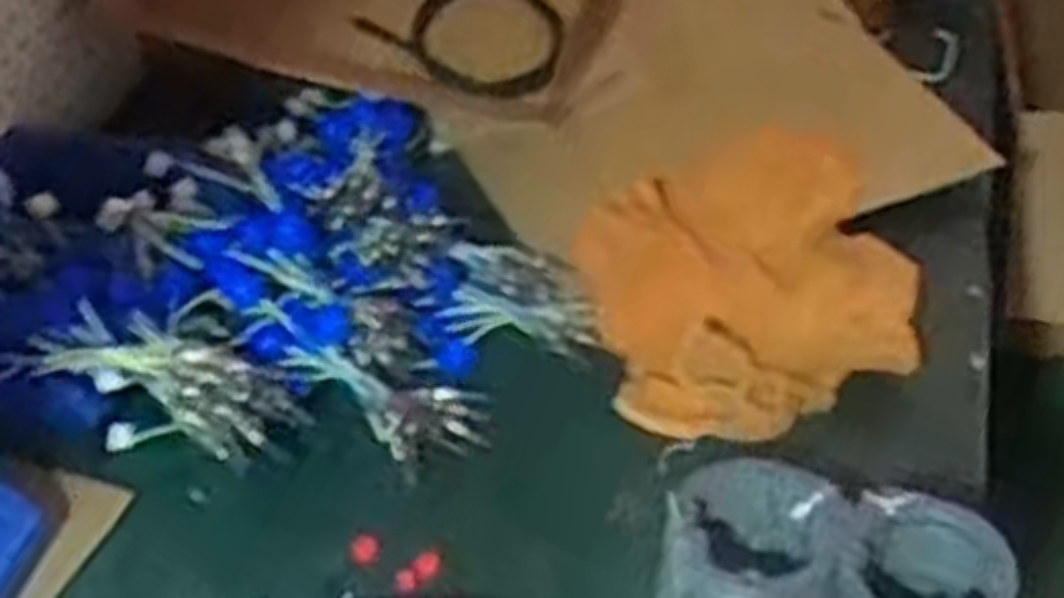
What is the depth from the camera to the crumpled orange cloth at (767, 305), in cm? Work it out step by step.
Opposite edges: (613, 400), (920, 269)
Actual span across the line of sight: about 25.4 cm
Span in pixels = sqrt((920 - 613)^2 + (400 - 269)^2) = 334 px
Focal length: about 1430 px
Distance from the camera = focal length * actual span / span in pixels = 1430 * 25.4 / 334 = 108.7 cm
